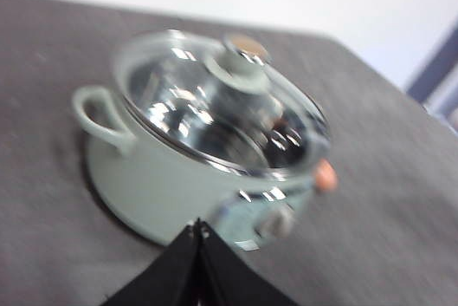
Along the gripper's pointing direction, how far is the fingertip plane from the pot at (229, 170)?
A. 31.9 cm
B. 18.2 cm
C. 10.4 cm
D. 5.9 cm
B.
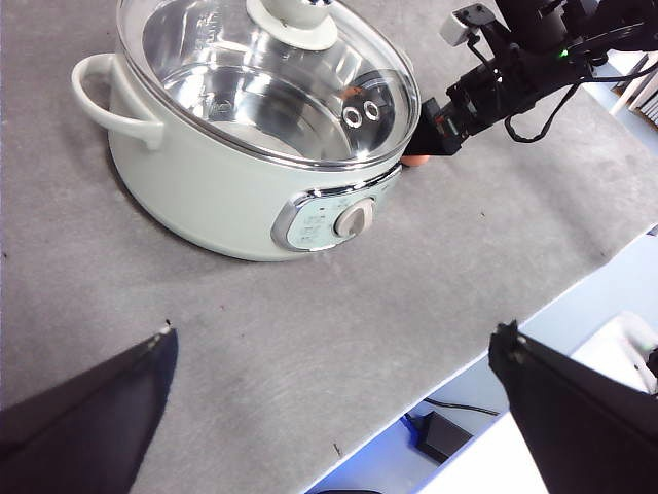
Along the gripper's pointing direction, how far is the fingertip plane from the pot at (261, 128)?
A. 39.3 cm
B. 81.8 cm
A.
